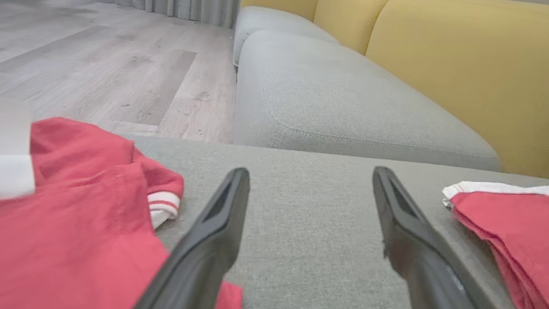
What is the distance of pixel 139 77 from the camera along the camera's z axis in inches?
61.39

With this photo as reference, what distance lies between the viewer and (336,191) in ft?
1.03

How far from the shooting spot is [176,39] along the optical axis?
7.904ft

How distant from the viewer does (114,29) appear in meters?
2.28

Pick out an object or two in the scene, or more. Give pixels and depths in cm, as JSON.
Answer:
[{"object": "yellow backrest", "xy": [509, 74], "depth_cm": 71.4}, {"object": "wooden floor", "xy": [57, 61], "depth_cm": 154.4}]

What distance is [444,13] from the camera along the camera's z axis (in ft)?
3.31

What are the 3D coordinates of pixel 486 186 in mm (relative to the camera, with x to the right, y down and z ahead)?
(206, 31, 284)

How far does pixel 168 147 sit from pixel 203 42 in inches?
91.94

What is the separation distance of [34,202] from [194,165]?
0.508ft

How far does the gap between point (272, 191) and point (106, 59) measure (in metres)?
1.72

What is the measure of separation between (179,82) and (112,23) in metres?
1.27

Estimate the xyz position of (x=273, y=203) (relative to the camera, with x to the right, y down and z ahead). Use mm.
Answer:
(0, 43, 277)

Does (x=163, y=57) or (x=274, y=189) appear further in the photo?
(x=163, y=57)

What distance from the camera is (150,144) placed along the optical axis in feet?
1.15

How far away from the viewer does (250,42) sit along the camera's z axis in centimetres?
126.8

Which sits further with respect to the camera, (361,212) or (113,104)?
(113,104)

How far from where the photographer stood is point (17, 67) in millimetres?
1393

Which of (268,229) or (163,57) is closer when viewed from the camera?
(268,229)
